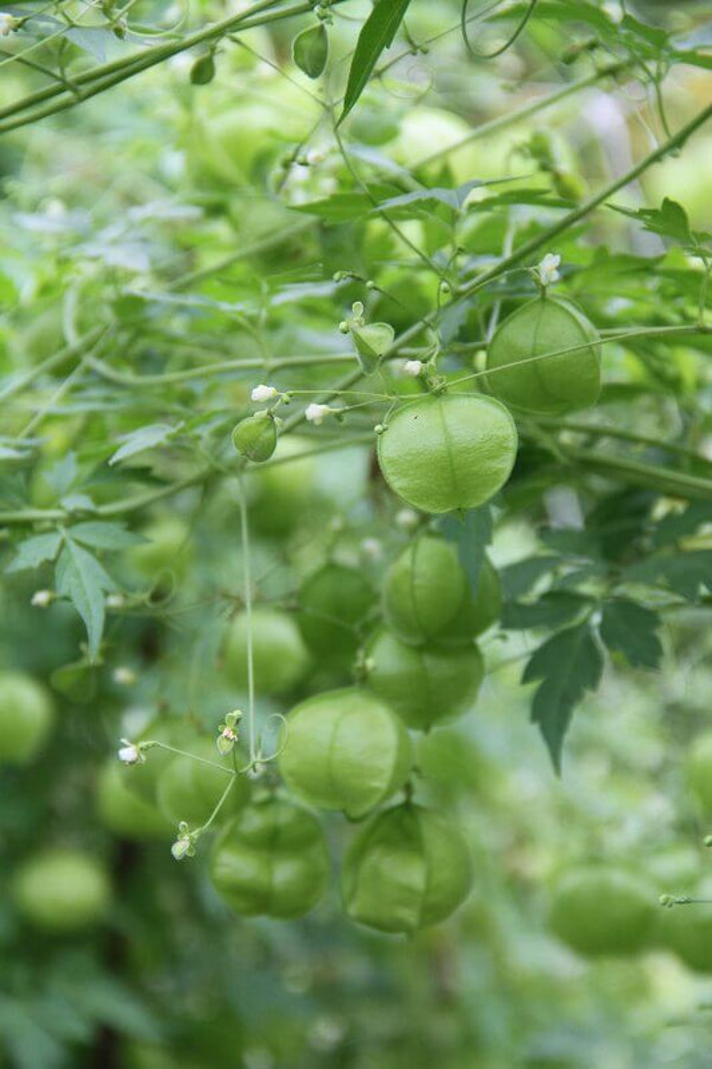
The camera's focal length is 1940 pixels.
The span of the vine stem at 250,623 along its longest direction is 2.8 inches.
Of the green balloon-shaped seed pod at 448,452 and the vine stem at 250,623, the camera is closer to the green balloon-shaped seed pod.
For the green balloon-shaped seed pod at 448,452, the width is 1.2 inches.
